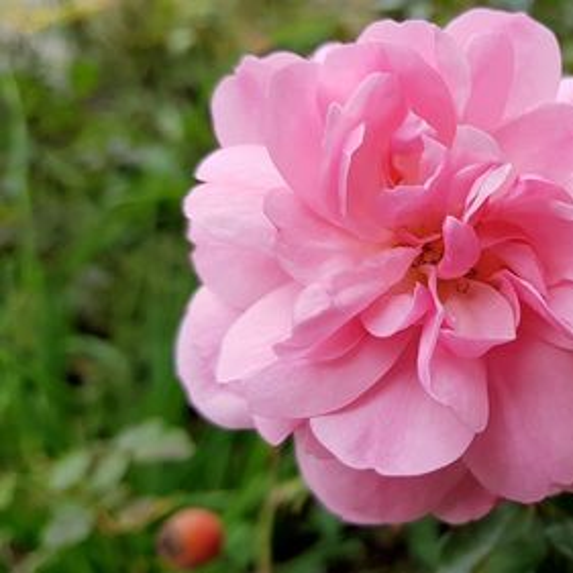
Find the distance between the pink flower at (439, 268) and the camera. Round it. Say it as you would aloud. Twenty centimetres.
Estimate the camera's range to the point at (45, 394). Round it. Say it as you would aloud. Forty-three centimetres.
Is the distance from the camera to the flower petal at (321, 380) smaller than the distance from the camera to the small round fruit? Reply YES or NO. YES.
Calculate the distance from the flower petal at (321, 380) to the point at (11, 355). Round it. Say it as you would aloud. Twenty-six centimetres.
Camera-wise, the pink petal at (372, 488) or the point at (11, 355), which is closer? The pink petal at (372, 488).
Report the depth value at the green leaf at (486, 541). Round it. Say it as you would aloud. Twenty-five centimetres.
